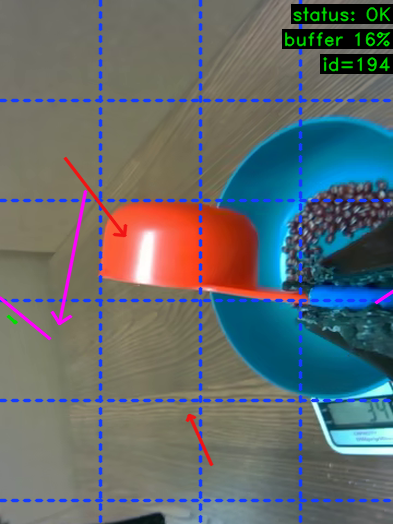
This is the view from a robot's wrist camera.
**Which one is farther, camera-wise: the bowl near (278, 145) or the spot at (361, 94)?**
the spot at (361, 94)

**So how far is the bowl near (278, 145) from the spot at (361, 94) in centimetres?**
11.8 centimetres

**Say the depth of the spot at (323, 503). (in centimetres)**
31.0 centimetres

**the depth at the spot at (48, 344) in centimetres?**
88.2 centimetres

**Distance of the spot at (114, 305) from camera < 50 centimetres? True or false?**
false

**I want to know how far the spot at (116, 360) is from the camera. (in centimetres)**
63.8 centimetres

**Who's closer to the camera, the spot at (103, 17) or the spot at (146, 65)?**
the spot at (103, 17)

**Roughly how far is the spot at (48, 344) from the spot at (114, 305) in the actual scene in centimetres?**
35.9 centimetres

